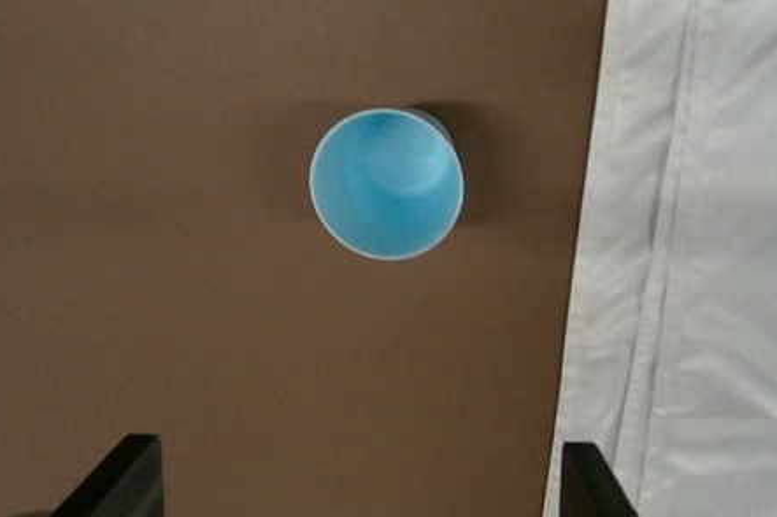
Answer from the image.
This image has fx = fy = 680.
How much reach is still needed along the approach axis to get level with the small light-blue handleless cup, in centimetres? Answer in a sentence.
To be level with the small light-blue handleless cup, the gripper must still advance 25.6 cm.
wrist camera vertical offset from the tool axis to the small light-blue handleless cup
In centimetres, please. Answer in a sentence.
Viewed through the wrist-mounted camera, the small light-blue handleless cup is displaced vertically from the gripper's boresight by 6.9 cm up.
